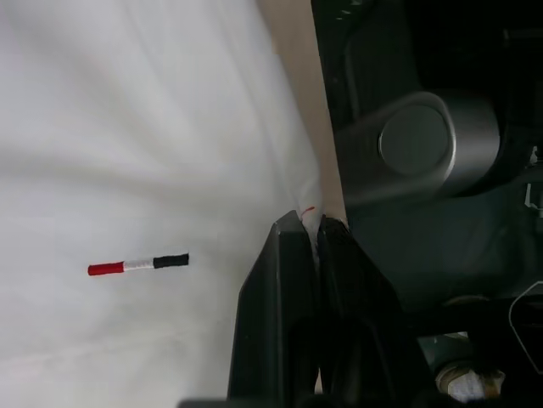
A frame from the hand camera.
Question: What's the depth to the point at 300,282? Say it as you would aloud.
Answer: sixty-five millimetres

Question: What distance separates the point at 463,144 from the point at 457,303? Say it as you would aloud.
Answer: seven hundred twelve millimetres

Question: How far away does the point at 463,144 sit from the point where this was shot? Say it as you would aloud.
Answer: two hundred seventy millimetres

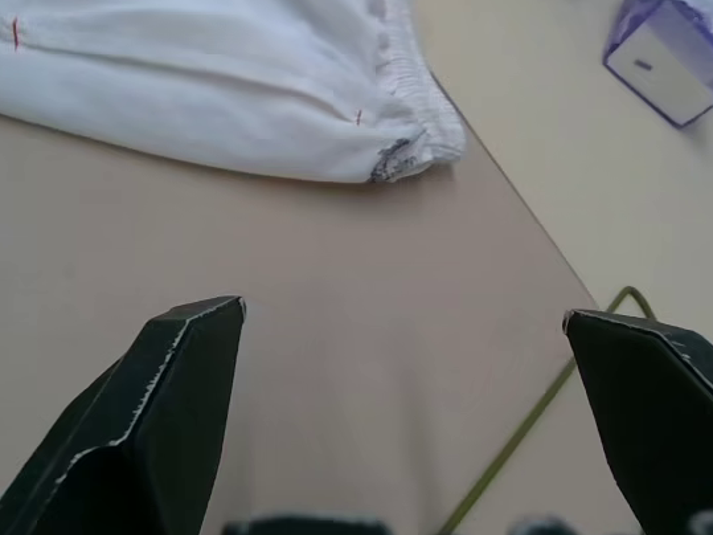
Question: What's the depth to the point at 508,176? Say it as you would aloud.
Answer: three hundred nine millimetres

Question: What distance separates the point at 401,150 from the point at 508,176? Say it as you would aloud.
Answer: eighty-six millimetres

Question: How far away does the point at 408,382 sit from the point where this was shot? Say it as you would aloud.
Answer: two hundred twelve millimetres

